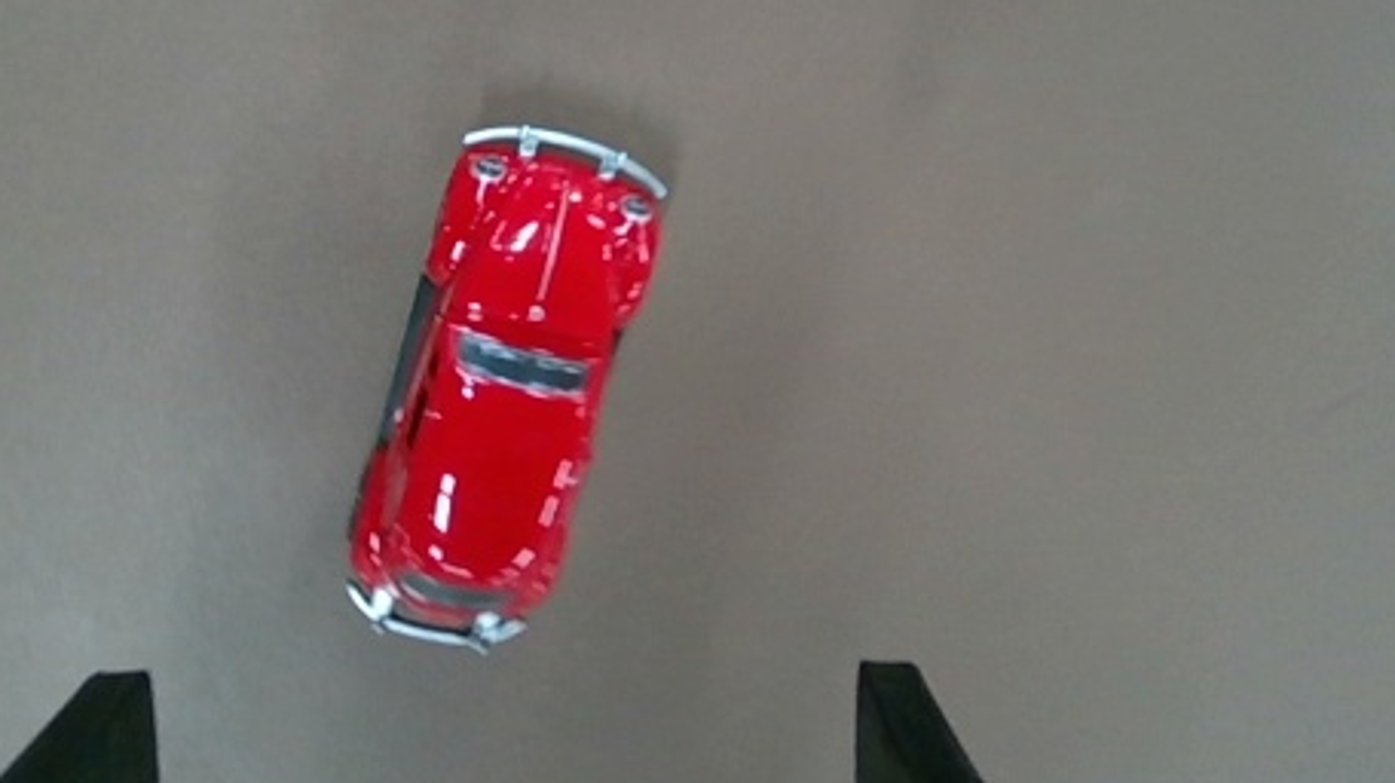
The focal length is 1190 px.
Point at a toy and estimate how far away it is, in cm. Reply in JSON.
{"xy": [506, 389], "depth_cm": 23.6}
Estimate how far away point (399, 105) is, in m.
0.25
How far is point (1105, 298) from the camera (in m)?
0.28
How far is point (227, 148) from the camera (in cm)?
24.5
